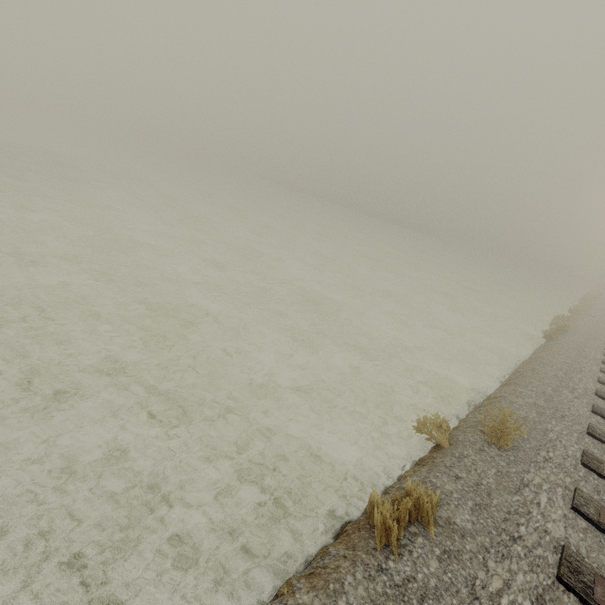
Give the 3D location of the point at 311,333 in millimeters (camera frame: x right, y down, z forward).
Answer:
(283, 969, 9539)

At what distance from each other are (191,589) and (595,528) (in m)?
5.12

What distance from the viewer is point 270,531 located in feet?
13.3

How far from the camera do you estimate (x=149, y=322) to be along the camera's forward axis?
760 centimetres

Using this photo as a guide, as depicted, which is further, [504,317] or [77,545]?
[504,317]

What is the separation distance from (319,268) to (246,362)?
10216mm

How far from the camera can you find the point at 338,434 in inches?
236

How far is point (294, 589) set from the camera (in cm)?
288

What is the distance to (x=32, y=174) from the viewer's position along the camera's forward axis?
622 inches

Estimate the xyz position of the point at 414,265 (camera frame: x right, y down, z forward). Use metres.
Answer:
(9.55, -3.18, 25.78)

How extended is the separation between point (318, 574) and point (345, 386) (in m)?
4.64

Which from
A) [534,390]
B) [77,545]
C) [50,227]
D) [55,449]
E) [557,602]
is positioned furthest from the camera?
[50,227]

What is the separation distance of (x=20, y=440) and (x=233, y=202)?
2565cm

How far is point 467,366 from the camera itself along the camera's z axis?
34.8 ft

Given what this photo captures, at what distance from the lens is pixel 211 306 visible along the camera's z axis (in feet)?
30.3

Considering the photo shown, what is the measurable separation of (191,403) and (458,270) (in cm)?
2932

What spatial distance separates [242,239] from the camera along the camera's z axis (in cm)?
1731

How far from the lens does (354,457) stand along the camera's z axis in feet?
18.4

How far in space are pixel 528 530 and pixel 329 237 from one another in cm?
2392

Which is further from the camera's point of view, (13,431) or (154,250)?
(154,250)

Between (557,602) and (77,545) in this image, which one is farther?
(77,545)

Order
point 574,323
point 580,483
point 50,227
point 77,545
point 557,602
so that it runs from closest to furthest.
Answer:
point 557,602 < point 77,545 < point 580,483 < point 50,227 < point 574,323

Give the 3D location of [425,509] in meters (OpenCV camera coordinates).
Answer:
(1.43, 2.40, 3.50)
